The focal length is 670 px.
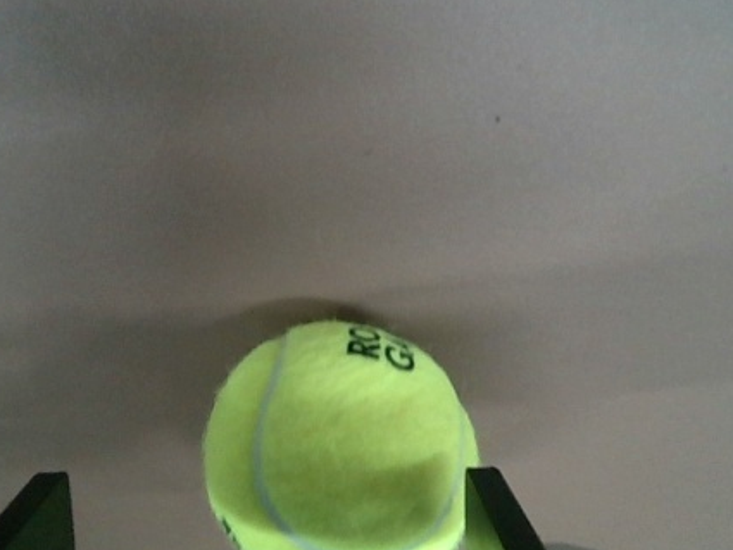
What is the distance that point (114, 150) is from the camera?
166 millimetres

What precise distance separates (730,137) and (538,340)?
0.073 m

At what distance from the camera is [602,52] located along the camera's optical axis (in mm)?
162

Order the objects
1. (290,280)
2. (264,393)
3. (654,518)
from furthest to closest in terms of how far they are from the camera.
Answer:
1. (654,518)
2. (290,280)
3. (264,393)

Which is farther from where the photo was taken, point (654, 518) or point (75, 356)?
point (654, 518)

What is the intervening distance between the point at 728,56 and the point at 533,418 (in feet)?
0.377

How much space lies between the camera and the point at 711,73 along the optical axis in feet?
0.545

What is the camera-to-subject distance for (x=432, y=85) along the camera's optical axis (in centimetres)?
16.3

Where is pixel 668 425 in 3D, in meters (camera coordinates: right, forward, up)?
(0.094, 0.218, -0.047)

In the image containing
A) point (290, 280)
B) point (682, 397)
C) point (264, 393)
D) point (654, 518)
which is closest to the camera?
point (264, 393)

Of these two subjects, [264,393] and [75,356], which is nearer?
[264,393]

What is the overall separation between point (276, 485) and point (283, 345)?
0.033 meters

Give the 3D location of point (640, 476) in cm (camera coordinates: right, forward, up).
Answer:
(8.9, 22.8, -6.6)

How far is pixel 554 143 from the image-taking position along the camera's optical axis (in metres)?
0.172

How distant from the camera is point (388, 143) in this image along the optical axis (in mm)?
170

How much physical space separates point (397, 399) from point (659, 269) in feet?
0.288

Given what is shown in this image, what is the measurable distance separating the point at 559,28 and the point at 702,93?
0.041 meters

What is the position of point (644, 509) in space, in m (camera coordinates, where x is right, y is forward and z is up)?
(0.093, 0.236, -0.079)

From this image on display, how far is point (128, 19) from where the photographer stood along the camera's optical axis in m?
0.151

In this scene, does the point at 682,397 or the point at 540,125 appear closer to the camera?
the point at 540,125

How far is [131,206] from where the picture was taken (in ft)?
0.567

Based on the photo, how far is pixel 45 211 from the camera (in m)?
0.172

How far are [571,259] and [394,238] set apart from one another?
50 millimetres
